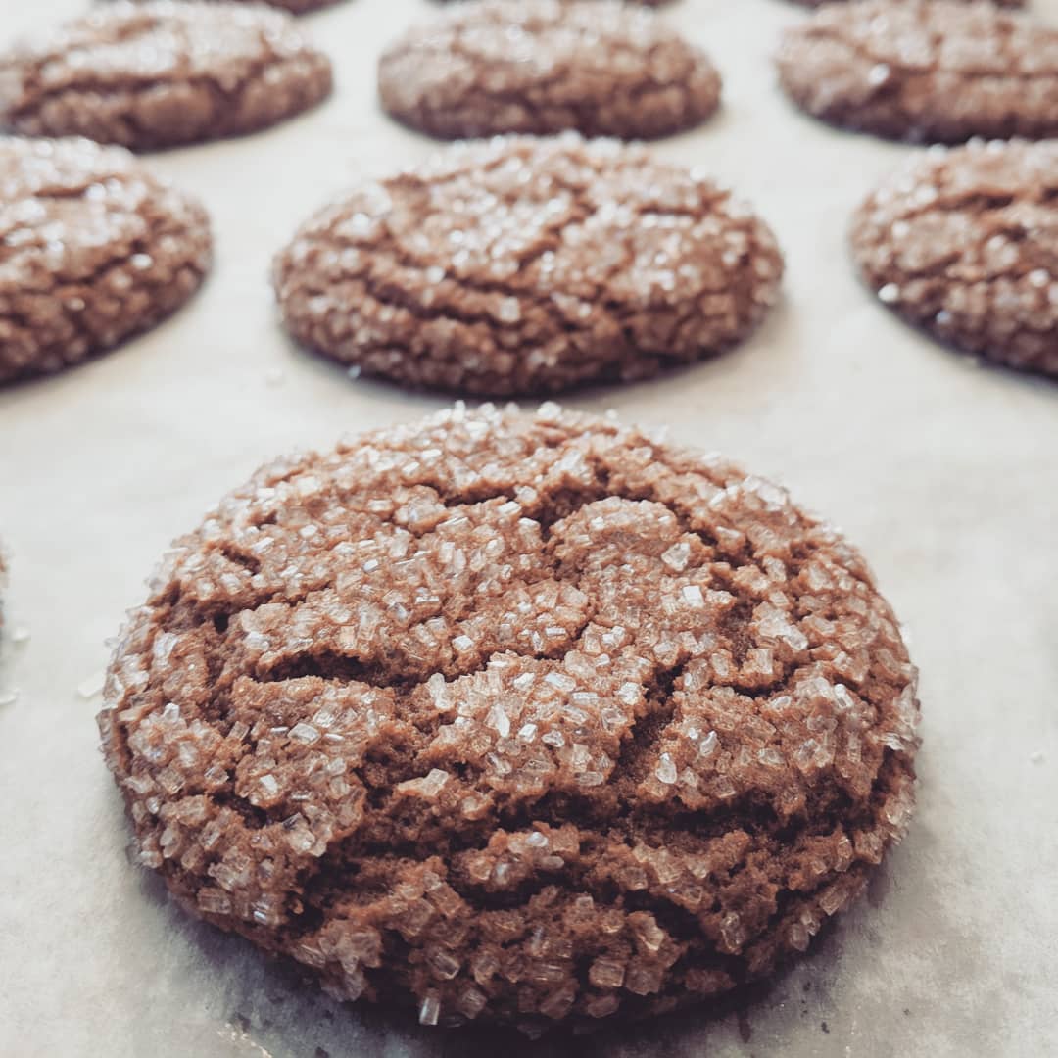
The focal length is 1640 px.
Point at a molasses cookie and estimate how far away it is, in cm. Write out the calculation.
Pixel: (512, 723)
Edges: (106, 703), (912, 742)
Size in the image = √((912 − 106)² + (742 − 703)²) = 807 px
Physical size ≈ 6.9 cm
Distance = focal length × physical size ÷ size in the image = 1640 × 6.9 ÷ 807 = 14.0 cm
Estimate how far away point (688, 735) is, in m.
0.137
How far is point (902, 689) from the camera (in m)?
0.148
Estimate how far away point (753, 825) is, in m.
0.137
